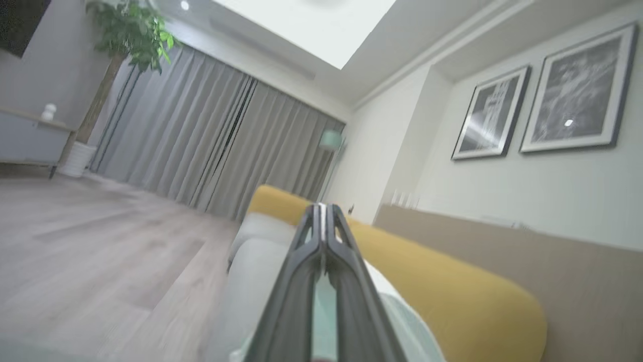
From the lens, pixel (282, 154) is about 11.9 feet away.
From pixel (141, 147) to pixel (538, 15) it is 13.2 feet.
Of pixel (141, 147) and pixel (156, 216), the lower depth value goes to pixel (156, 216).
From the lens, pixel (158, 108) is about 10.4 feet away.
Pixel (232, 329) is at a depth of 2.0 feet.
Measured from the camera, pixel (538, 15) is 4.4 feet away.
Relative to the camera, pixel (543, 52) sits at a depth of 4.7 feet.
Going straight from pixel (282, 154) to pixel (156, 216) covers 6.0 feet.
